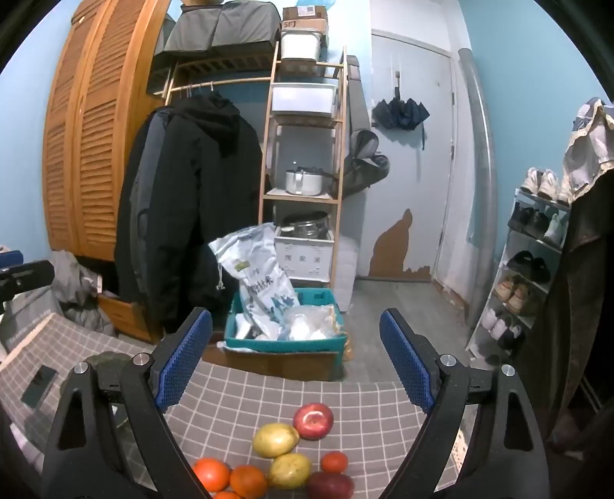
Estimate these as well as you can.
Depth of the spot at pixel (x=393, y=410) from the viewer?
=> Approximately 38.0 centimeters.
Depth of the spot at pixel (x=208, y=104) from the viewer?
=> Approximately 68.9 centimeters.
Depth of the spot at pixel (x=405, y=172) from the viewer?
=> Approximately 154.2 centimeters.
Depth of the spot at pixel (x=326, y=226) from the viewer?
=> Approximately 100.4 centimeters.
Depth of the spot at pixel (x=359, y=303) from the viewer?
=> Approximately 149.7 centimeters.
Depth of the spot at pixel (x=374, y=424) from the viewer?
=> Approximately 36.0 centimeters.
